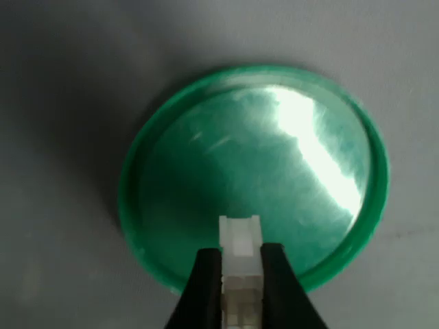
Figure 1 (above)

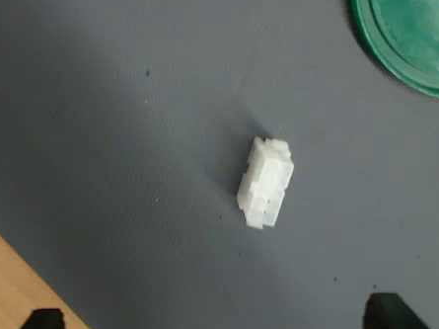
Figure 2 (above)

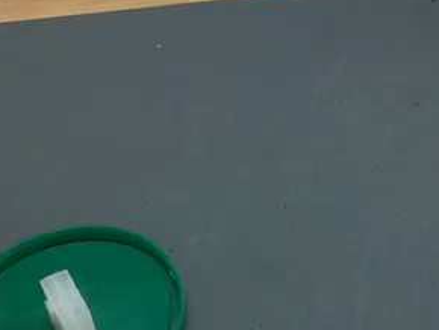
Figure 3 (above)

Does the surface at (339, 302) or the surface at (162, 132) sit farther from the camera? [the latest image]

the surface at (162, 132)

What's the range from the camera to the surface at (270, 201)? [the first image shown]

13.5 cm

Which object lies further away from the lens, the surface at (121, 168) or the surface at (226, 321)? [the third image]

the surface at (121, 168)

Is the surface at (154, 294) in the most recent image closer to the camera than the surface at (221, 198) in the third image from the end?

no

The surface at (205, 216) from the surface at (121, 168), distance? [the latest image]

5.0 cm

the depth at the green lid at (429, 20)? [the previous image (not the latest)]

20.2 cm

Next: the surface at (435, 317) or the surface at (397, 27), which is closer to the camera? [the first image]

the surface at (397, 27)

